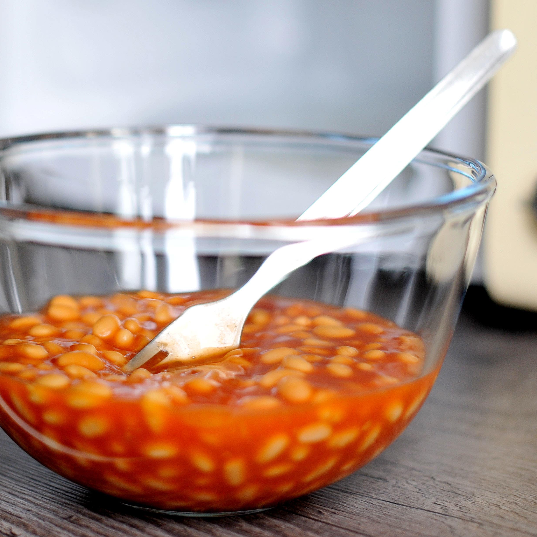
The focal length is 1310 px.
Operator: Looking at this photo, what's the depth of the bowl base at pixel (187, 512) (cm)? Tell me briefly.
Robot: 38.7 centimetres or so.
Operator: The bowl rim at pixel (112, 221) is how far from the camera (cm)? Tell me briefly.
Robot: I'd say 34.6 centimetres.
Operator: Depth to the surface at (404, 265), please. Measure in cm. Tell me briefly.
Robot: The depth is 39.2 centimetres.
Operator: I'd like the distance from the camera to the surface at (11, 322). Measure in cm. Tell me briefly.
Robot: I'd say 40.7 centimetres.
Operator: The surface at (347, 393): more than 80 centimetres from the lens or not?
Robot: No.
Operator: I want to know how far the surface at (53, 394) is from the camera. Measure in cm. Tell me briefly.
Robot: Looks like 36.9 centimetres.
